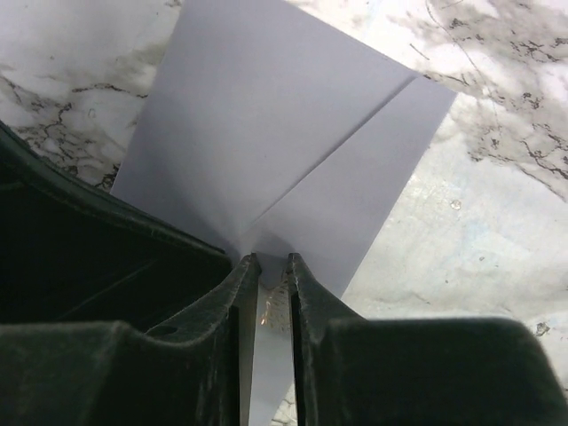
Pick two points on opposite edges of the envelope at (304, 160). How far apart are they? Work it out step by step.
Physical size ≈ 11.1 cm
Opposite edges: (155, 80), (392, 207)
Apparent size = √((392 − 155)² + (207 − 80)²) = 269 px
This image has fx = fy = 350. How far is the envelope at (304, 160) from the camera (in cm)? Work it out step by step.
Depth = focal length × physical size ÷ apparent size = 350 × 11.1 ÷ 269 = 14.4 cm
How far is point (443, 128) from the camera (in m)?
0.143
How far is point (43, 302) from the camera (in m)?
0.097
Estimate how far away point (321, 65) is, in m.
0.137
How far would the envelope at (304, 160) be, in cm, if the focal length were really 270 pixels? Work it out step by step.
Depth = focal length × physical size ÷ apparent size = 270 × 11.1 ÷ 269 = 11.1 cm
